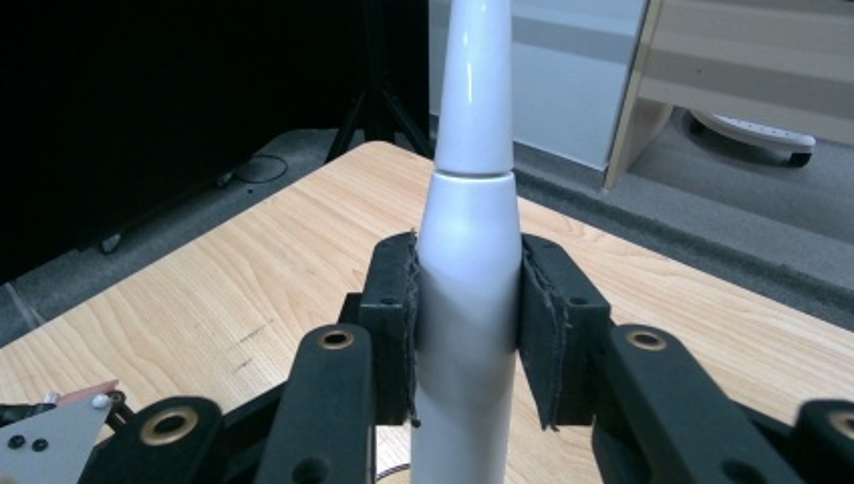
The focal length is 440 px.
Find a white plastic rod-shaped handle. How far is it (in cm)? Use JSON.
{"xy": [470, 236], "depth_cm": 8.6}
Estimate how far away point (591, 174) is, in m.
1.405
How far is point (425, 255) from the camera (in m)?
0.090
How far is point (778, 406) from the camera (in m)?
0.280
